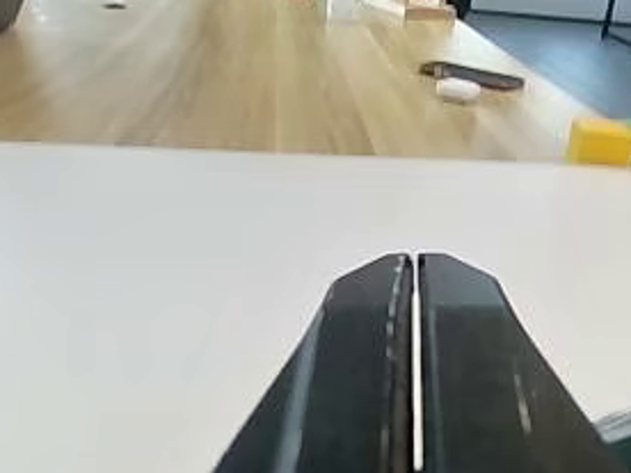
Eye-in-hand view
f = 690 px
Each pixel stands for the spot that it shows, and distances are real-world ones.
The Euclidean distance from the spot at pixel 81,122 to the spot at pixel 492,378 measures 0.592 meters.
As for the spot at pixel 492,378 and the spot at pixel 126,119, the farther away is the spot at pixel 126,119.
The direct distance between the spot at pixel 19,69 and the spot at pixel 115,17 works out to 0.413 meters.
Looking at the spot at pixel 19,69 and the spot at pixel 117,7, what sits nearer the lens is the spot at pixel 19,69.
The straight-line distance between the spot at pixel 186,117 and the spot at pixel 126,119 is 0.052 meters.
The spot at pixel 81,122 lies at roughly 0.608 meters from the camera.
In camera coordinates, the spot at pixel 115,17 has a depth of 1.119 meters.
